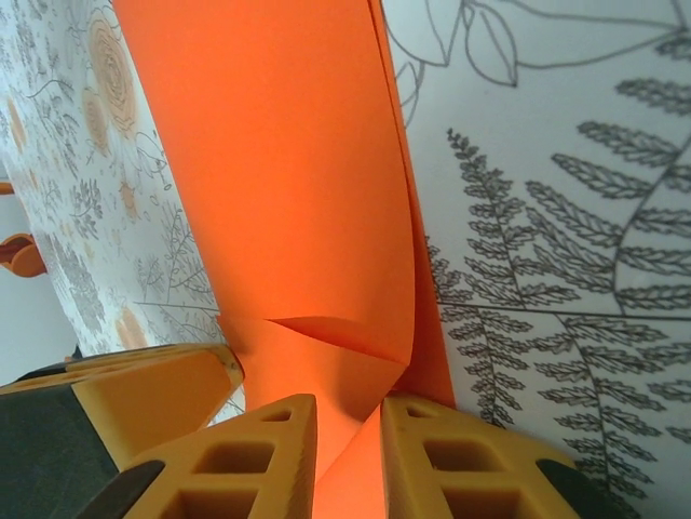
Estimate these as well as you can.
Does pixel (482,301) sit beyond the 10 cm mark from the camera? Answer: no
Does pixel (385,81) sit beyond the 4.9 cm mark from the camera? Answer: yes
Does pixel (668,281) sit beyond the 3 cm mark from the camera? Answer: yes
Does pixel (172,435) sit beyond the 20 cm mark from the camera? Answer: no
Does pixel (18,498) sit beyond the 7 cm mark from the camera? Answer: yes
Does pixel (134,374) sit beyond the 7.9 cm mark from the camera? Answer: yes
